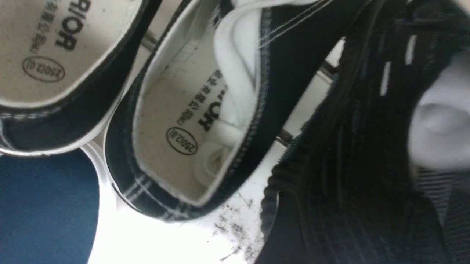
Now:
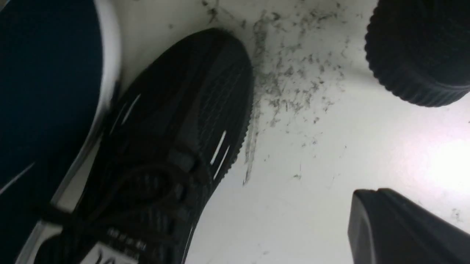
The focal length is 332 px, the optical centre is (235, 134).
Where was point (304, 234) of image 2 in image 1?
out of view
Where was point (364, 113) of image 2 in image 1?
out of view
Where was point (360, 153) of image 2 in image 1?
out of view
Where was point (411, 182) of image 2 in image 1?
out of view
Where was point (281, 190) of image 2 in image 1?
out of view
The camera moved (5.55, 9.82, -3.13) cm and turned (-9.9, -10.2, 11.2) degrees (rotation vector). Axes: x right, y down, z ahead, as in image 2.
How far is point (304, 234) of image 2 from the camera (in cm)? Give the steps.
Match in image 1: out of view, so can't triangulate
Depth ≈ 30.2 cm
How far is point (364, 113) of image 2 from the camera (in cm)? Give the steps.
Match in image 1: out of view, so can't triangulate
Depth ≈ 31.5 cm
